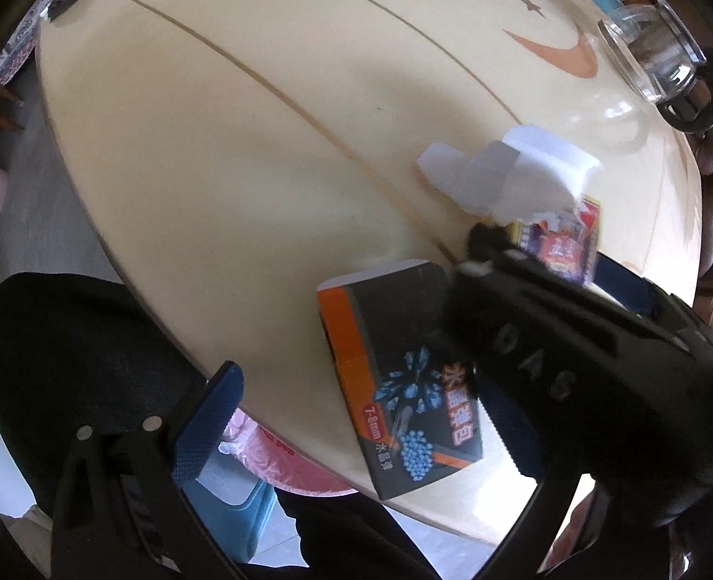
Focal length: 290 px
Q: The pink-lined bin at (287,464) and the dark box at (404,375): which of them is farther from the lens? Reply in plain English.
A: Of the pink-lined bin at (287,464) and the dark box at (404,375), the more remote from the camera is the pink-lined bin.
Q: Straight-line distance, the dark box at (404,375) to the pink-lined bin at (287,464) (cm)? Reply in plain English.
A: Between the dark box at (404,375) and the pink-lined bin at (287,464), the distance is 35.3 cm.
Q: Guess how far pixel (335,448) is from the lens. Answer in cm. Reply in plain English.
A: Pixel (335,448) sits 12.7 cm from the camera.
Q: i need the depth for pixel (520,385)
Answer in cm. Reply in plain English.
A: The distance between the lens and pixel (520,385) is 6.3 cm.
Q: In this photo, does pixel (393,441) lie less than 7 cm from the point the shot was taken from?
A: No
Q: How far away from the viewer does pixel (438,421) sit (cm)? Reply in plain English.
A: The range from the camera to pixel (438,421) is 10.1 cm.
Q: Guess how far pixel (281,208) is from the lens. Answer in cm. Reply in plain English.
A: Seen from the camera, pixel (281,208) lies at a depth of 11.8 cm.
